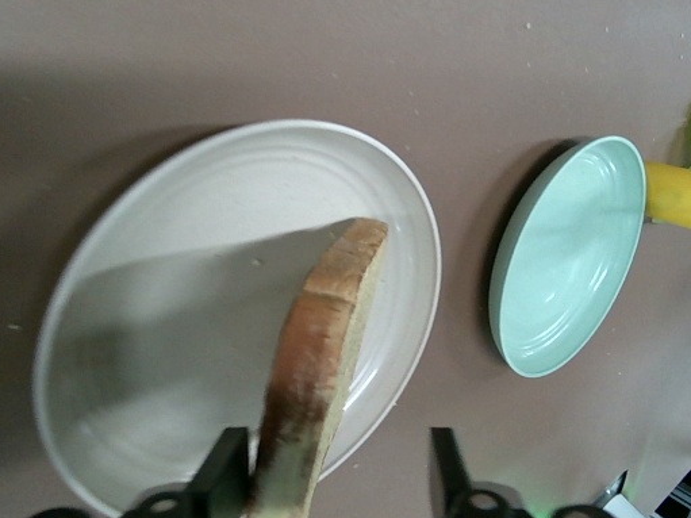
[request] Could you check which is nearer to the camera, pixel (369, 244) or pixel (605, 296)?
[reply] pixel (369, 244)
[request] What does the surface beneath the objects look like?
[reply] It is a plain, smooth, brownish-grey surface with a few small specks on it.
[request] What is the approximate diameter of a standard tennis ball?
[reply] A standard tennis ball is approximately 6.7 centimetres in diameter.
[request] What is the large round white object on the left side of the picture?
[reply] A white plate
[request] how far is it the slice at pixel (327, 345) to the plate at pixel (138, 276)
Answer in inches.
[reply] 3.9 inches
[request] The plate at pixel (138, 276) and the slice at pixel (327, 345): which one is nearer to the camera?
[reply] the slice
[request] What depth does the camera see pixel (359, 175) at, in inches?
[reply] 10.2 inches
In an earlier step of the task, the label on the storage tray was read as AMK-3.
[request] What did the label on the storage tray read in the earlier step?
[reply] AMK-3
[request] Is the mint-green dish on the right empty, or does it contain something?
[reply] The mint-green dish is empty.
